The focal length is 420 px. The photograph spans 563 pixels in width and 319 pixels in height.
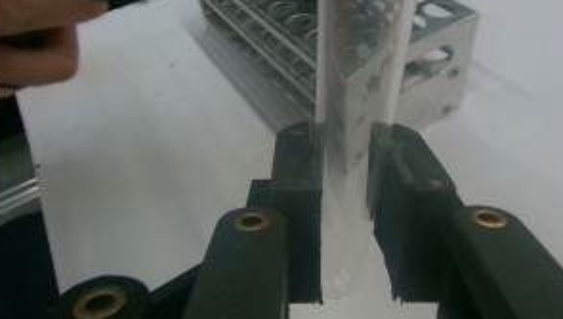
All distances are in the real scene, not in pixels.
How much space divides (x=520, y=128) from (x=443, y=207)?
0.759 ft

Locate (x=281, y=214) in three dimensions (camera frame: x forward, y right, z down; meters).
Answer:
(0.077, 0.000, 0.010)

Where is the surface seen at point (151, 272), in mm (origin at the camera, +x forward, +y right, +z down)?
(240, -73, 64)

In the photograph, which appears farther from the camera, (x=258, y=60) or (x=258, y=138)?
(x=258, y=60)

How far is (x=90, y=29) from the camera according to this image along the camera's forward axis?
45.1 centimetres

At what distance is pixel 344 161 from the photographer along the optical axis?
84 mm

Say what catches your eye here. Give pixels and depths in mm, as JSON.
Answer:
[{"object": "tube", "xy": [359, 77], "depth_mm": 74}, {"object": "metal rack", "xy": [292, 20], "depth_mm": 261}]

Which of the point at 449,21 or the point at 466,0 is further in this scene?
the point at 466,0

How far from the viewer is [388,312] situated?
199 mm

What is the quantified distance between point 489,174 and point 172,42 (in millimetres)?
308

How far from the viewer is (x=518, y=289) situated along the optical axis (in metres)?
0.055

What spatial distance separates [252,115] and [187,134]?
50 mm

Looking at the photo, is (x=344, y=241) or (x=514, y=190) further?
(x=514, y=190)

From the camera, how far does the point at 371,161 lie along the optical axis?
0.270 ft

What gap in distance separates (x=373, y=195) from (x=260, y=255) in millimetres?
32

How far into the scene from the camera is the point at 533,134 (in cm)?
25.7

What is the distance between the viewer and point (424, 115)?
0.881ft

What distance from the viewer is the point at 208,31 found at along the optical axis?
0.410m
